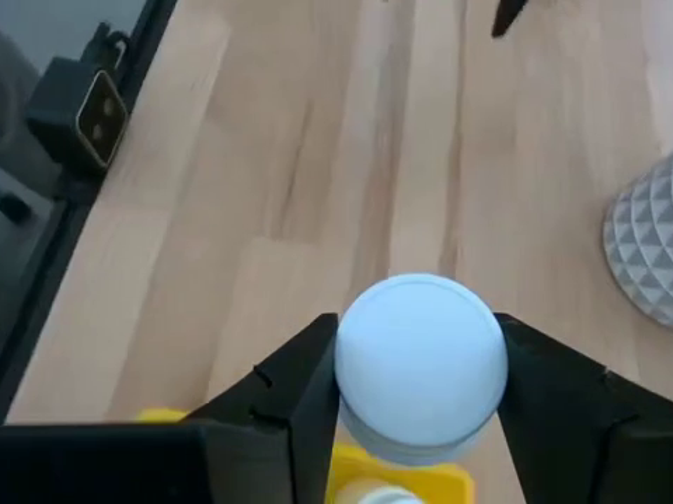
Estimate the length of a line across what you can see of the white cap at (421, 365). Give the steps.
Physical size ≈ 3.8 cm
Edges: (421, 275), (421, 459)
Size in pixels = 459 - 275 = 184 px
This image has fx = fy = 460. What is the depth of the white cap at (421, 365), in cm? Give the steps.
Distance = focal length × physical size / size in pixels = 460 × 3.8 / 184 = 9.5 cm
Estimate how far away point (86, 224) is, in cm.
26.4
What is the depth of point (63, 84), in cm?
23.7
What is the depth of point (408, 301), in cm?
9.7
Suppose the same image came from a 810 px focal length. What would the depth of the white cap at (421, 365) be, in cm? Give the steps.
Distance = focal length × physical size / size in pixels = 810 × 3.8 / 184 = 16.7 cm
